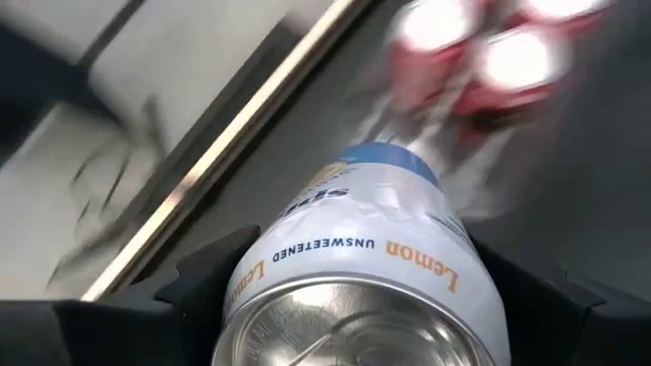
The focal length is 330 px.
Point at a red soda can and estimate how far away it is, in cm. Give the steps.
Pixel: (523, 57)
Edge pixels: (475, 59), (550, 91)
Apparent span = √((550 - 475)² + (91 - 59)²) = 82 px
Actual span ≈ 6.8 cm
Depth = focal length · actual span / apparent span = 330 · 6.8 / 82 = 27.4 cm
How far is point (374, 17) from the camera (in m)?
0.427
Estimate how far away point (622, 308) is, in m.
0.052
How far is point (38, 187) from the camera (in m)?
1.374
